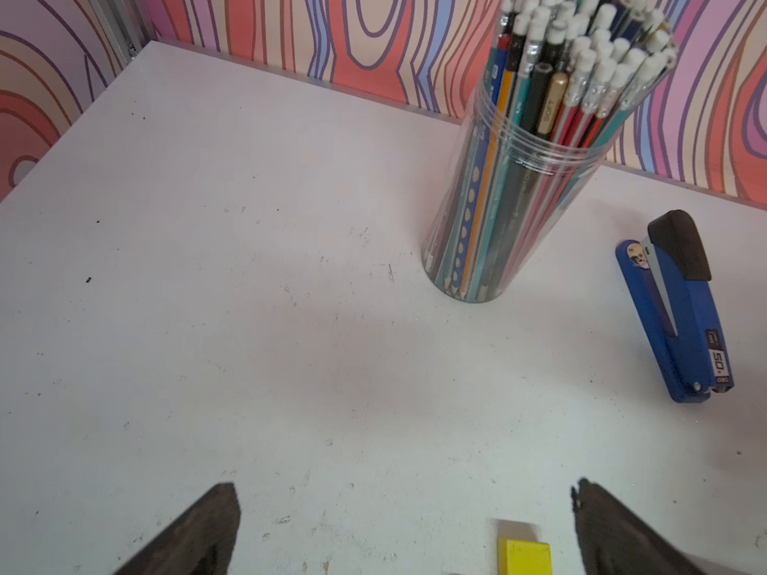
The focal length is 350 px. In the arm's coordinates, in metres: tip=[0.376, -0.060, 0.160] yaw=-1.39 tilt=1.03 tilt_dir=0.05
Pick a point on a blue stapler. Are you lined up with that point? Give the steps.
Blue stapler: at (676, 322)
Going straight down, the gripper lands at: (357, 520)
Offset right in the image ≈ 0.252 m
Offset up in the image ≈ 0.132 m
Image right, in the arm's axes = (cos(yaw), sin(yaw)) = (cos(-1.39), sin(-1.39)) = (0.180, -0.984)
Image up, in the arm's axes = (-sin(yaw), cos(yaw)) = (0.984, 0.180)
Move = offset right × image right + offset up × image up = 0.252 × (0.180, -0.984) + 0.132 × (0.984, 0.180) = (0.175, -0.224) m
New position = tip + move = (0.376, -0.060) + (0.175, -0.224) = (0.551, -0.284) m
Distance to move = √(0.175² + (-0.224)²) = 0.284 m
Lined up (within 0.02 m)? 0.284 ≥ 0.02, so no
